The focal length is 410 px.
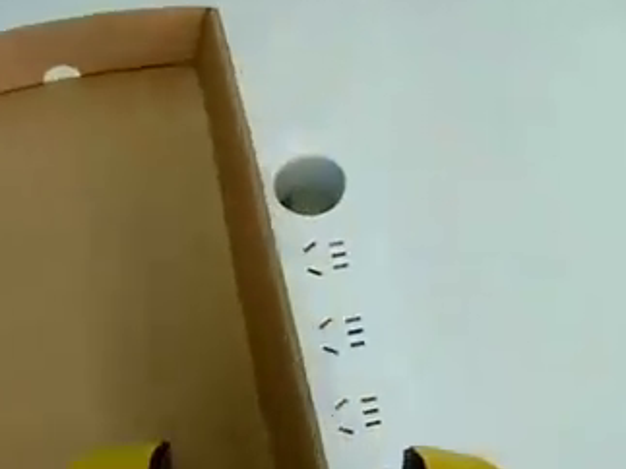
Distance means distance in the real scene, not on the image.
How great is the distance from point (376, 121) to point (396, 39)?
13.6 centimetres

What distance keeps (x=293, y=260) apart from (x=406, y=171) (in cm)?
12.7

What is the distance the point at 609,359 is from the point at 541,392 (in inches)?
3.85

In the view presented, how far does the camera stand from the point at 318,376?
238 mm

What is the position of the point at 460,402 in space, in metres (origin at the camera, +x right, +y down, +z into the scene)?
(0.105, 0.113, 0.254)

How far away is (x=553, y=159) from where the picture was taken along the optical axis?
373 millimetres

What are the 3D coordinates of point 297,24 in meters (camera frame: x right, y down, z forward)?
(-0.011, -0.224, 0.395)

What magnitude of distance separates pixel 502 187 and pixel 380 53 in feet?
0.592

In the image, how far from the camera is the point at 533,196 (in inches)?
13.52

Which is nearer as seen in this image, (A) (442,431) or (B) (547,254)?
(A) (442,431)

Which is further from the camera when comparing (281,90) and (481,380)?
(281,90)

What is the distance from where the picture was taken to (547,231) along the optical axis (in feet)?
1.082

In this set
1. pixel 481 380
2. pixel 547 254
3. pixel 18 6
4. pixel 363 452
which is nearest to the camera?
pixel 363 452

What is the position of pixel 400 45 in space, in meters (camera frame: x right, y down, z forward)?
(0.098, -0.204, 0.404)

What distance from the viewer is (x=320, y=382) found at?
0.776 ft

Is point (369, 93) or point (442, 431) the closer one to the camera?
point (442, 431)

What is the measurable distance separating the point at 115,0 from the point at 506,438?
58.1cm

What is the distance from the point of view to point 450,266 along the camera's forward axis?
0.297m

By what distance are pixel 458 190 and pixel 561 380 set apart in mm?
180

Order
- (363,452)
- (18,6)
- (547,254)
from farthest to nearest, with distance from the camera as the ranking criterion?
(18,6) → (547,254) → (363,452)

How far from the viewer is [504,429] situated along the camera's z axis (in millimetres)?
251

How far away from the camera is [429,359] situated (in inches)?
10.36

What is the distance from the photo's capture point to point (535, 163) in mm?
363
